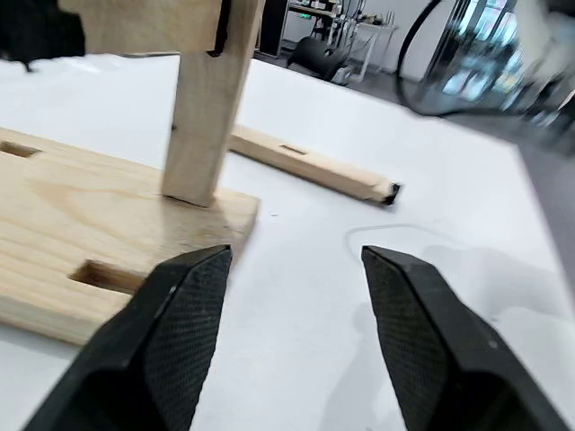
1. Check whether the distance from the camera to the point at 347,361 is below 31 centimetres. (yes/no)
Yes.
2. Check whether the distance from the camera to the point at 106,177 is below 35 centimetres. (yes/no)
Yes.
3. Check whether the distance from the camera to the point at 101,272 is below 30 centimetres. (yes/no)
Yes.
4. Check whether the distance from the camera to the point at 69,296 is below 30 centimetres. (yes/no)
Yes.
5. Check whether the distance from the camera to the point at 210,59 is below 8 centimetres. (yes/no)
No.
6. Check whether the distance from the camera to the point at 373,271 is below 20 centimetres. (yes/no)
Yes.
